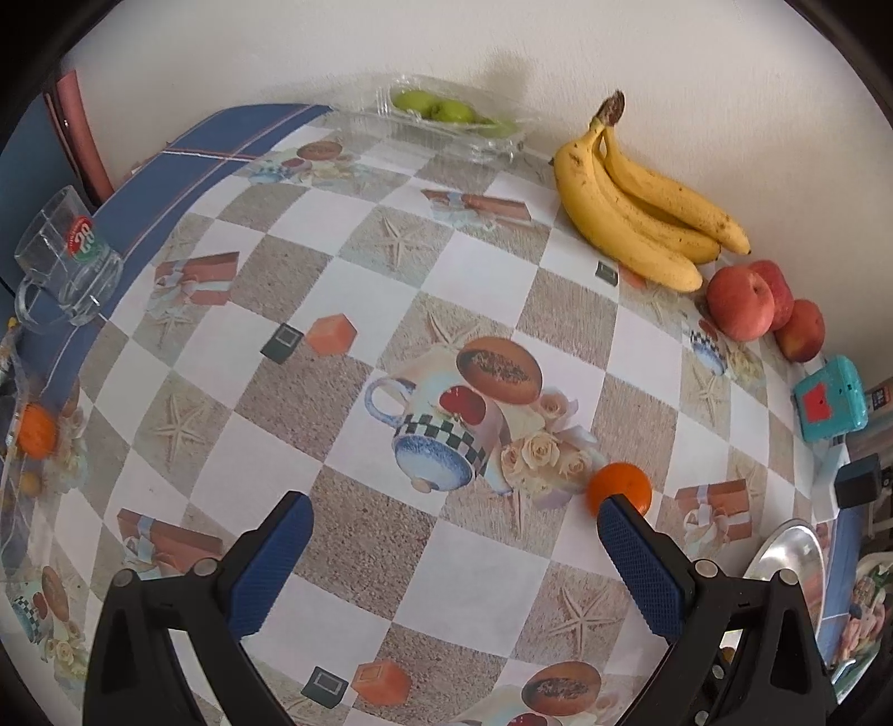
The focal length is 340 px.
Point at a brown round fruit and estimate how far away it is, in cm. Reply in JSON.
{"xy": [497, 366], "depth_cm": 20.1}
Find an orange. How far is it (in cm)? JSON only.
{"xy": [621, 477], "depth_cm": 15.7}
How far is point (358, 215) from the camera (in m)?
0.228
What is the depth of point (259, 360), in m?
0.183
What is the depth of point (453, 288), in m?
0.215
